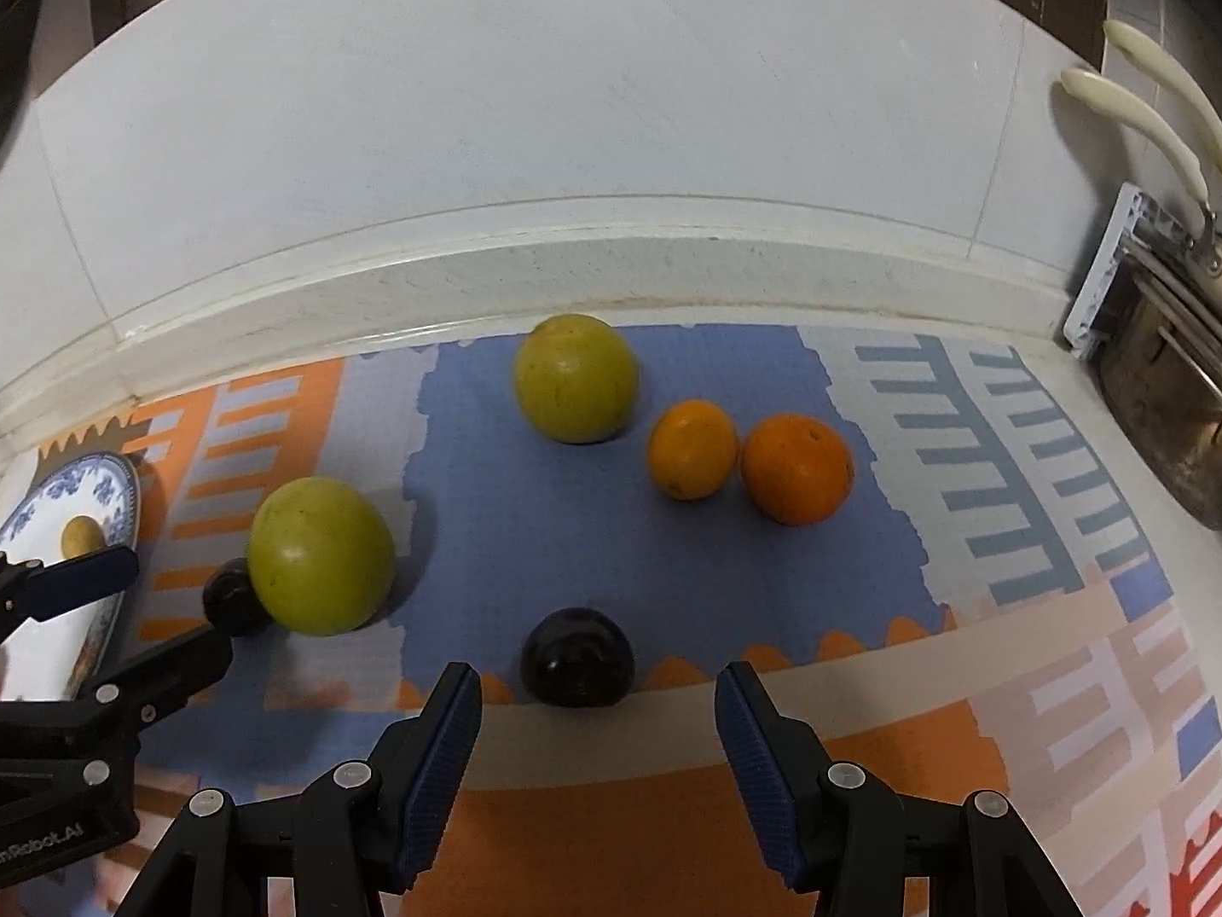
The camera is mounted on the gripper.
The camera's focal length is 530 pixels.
Q1. If a tool sweeps the green fruit at (x=322, y=554) rightward in the camera image, does the green fruit at (x=322, y=554) get closer to the yellow fruit at (x=692, y=447)?
A: yes
B: no
A1. A

Q2. If the camera pans right, does the green fruit at (x=322, y=554) leave the frame later or earlier than whatever is at the centre right now?
A: earlier
B: later
A2. A

Q3. Scanning the photo bottom row first and moving up, which gets encountered later, the dark fruit at (x=578, y=658) or the yellow fruit at (x=692, y=447)?
A: the yellow fruit
B: the dark fruit
A3. A

